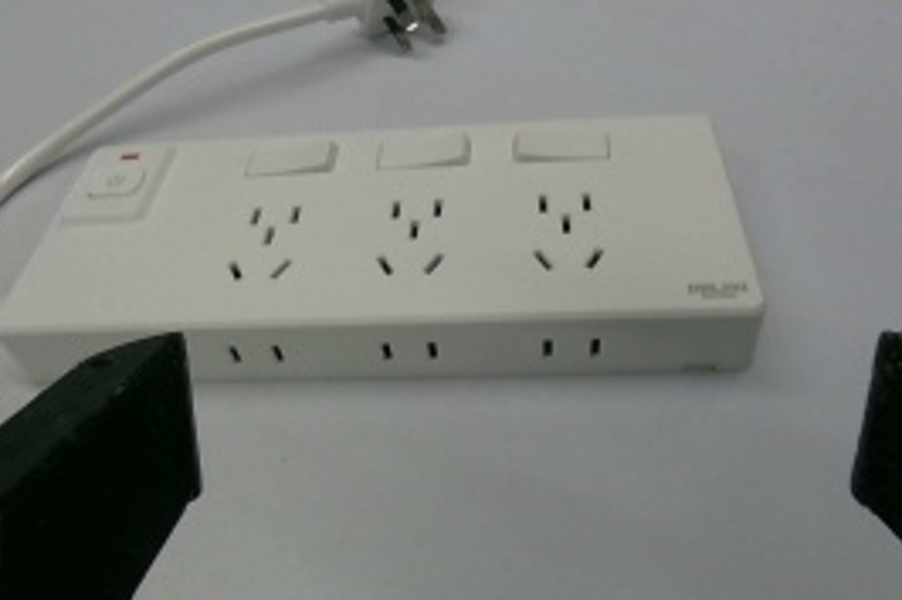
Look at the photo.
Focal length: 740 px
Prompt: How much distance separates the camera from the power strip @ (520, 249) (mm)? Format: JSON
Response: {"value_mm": 207}

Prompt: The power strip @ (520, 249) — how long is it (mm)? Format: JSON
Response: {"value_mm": 209}

